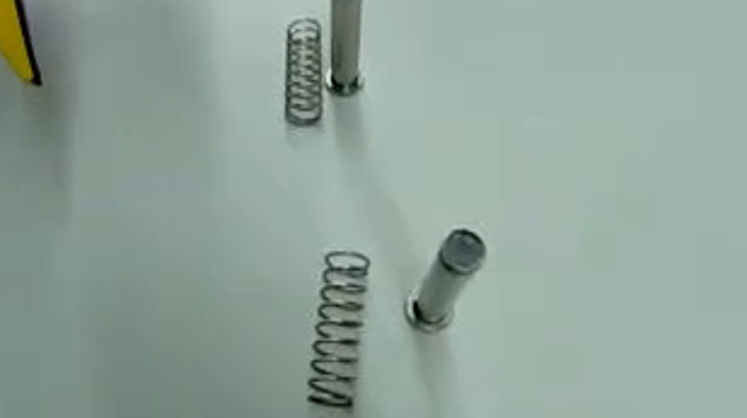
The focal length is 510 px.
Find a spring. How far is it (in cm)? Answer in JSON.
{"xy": [344, 283], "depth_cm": 18.0}
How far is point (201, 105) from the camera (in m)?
0.21
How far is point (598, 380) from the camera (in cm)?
17.2
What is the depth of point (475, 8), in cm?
25.2
